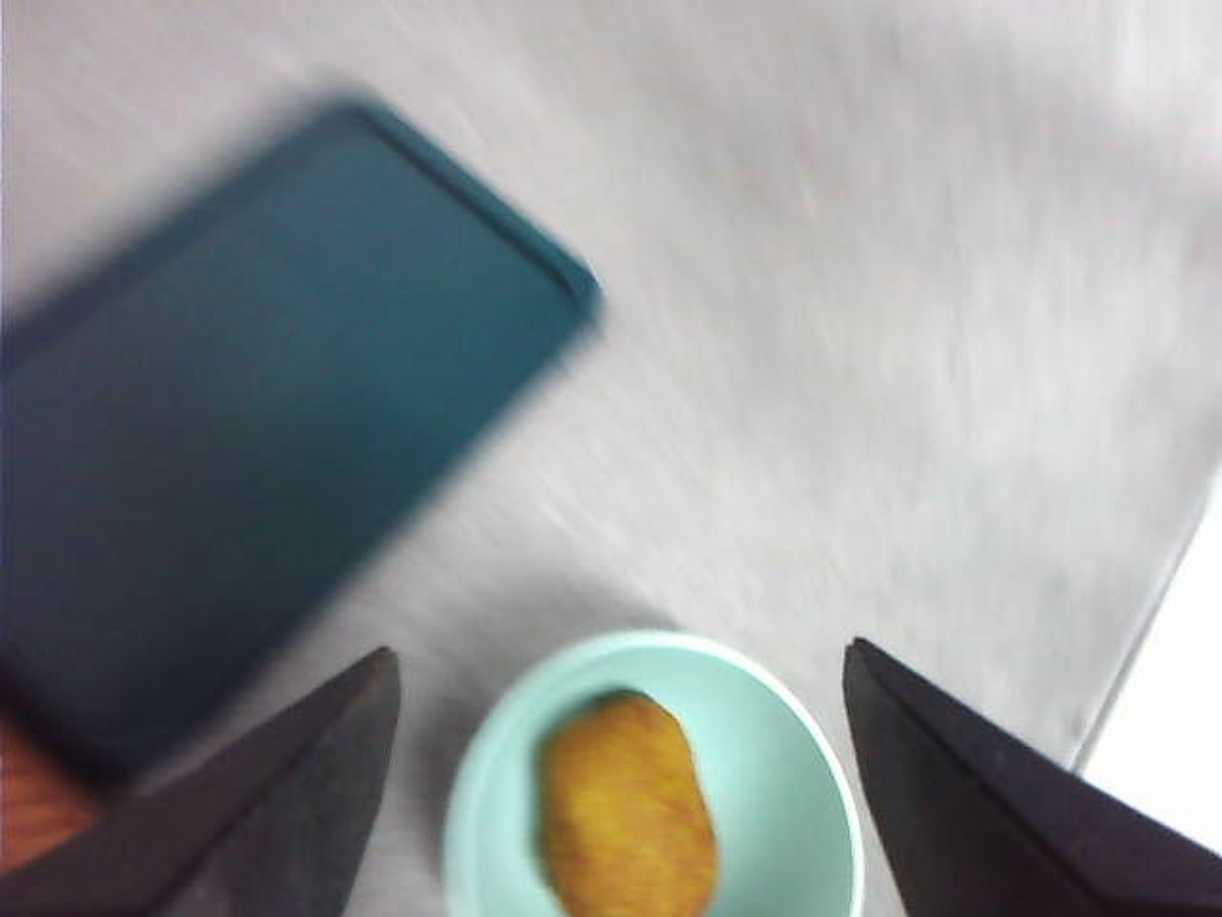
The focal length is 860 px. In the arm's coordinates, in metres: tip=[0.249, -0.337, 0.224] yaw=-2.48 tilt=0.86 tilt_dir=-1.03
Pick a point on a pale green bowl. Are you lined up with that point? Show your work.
Pale green bowl: pixel (778, 797)
Where the gripper would land if it went straight down: (558, 806)
Error right in the picture: about 0.075 m
Error up in the picture: about 0.005 m
Picture right, in the arm's axes = (cos(yaw), sin(yaw)) = (cos(-2.48), sin(-2.48)) = (-0.789, -0.614)
Picture up, in the arm's axes = (-sin(yaw), cos(yaw)) = (0.614, -0.789)
Move = error right * picture right + error up * picture up = 0.075 * (-0.789, -0.614) + 0.005 * (0.614, -0.789) = (-0.056, -0.050) m
Goal = tip + move = (0.249, -0.337) + (-0.056, -0.050) = (0.193, -0.387) m
Length of the move = sqrt((-0.056)^2 + (-0.050)^2) = 0.075 m
Lined up (within 0.02 m)? 0.075 >= 0.02, so no
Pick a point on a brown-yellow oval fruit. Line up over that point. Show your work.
Brown-yellow oval fruit: pixel (631, 845)
Where the gripper would land if it went straight down: (558, 806)
Error right in the picture: about 0.021 m
Error up in the picture: about -0.012 m
Picture right, in the arm's axes = (cos(yaw), sin(yaw)) = (cos(-2.48), sin(-2.48)) = (-0.789, -0.614)
Picture up, in the arm's axes = (-sin(yaw), cos(yaw)) = (0.614, -0.789)
Move = error right * picture right + error up * picture up = 0.021 * (-0.789, -0.614) + (-0.012) * (0.614, -0.789) = (-0.024, -0.003) m
Goal = tip + move = (0.249, -0.337) + (-0.024, -0.003) = (0.225, -0.340) m
Length of the move = sqrt((-0.024)^2 + (-0.003)^2) = 0.024 m
Lined up to begin with (within 0.02 m)? 0.024 >= 0.02, so no
